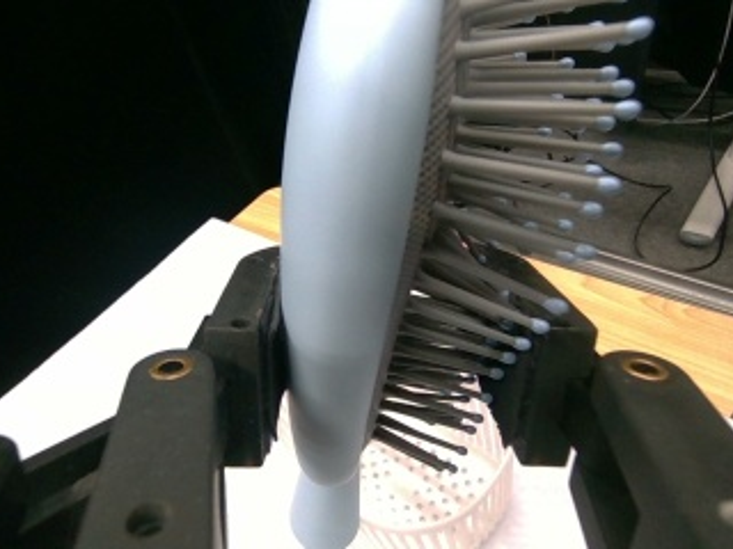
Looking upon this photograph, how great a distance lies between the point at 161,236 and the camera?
1271 mm

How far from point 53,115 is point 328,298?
1146 mm

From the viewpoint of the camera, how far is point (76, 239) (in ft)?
3.54

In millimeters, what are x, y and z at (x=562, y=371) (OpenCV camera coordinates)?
(30, 15, 77)

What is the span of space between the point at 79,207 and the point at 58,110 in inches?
8.09

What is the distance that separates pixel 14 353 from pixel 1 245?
24.2 centimetres

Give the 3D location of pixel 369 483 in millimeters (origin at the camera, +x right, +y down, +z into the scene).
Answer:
(2, 138, 328)

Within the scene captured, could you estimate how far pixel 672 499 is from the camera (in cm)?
5.0

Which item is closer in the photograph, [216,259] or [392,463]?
[392,463]

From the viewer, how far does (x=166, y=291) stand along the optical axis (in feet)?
1.69

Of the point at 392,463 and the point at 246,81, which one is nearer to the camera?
the point at 392,463

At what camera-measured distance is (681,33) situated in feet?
4.37

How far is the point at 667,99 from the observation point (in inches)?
64.68

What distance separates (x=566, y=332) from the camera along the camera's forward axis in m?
0.07

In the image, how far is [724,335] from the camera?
14.59 inches

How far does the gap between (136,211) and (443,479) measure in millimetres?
1097

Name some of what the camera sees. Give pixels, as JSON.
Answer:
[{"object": "basket", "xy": [438, 506]}]

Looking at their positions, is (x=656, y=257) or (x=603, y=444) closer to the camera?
(x=603, y=444)
